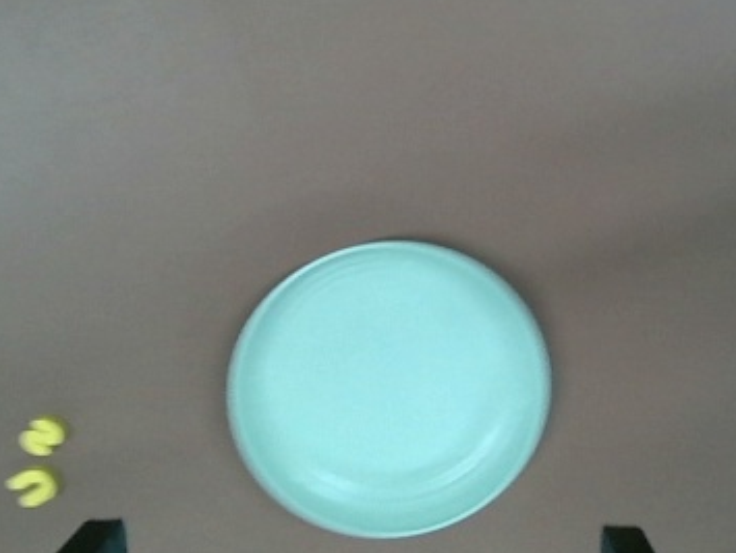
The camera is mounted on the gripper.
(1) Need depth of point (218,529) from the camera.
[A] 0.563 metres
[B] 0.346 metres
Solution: A
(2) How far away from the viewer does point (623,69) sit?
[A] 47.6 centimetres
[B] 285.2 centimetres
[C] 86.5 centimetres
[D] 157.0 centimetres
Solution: A
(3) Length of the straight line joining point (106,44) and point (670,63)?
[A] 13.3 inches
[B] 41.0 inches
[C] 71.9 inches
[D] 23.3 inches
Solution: A
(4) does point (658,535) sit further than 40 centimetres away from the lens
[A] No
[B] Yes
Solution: B
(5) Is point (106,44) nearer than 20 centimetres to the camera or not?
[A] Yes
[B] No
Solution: B
